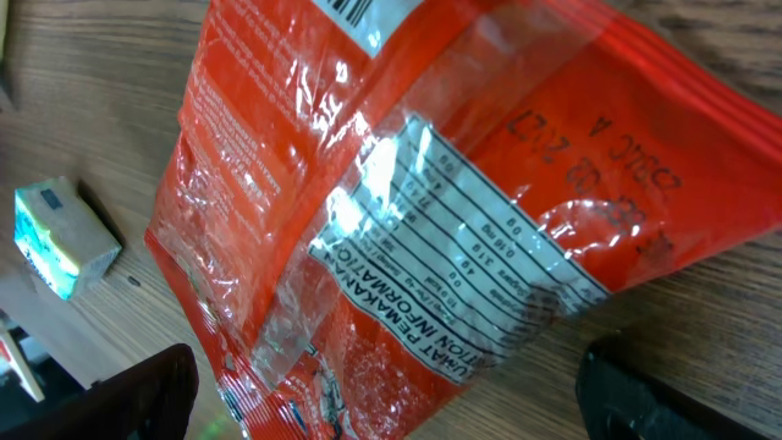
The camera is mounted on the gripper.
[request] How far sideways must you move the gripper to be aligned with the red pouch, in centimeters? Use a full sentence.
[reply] Measured left/right from the fingertips, the red pouch sits 1.1 cm right.
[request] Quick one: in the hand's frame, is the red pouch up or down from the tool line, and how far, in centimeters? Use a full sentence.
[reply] The up/down move of the end effector in its own frame that lines it up with the red pouch is 5.5 cm up.
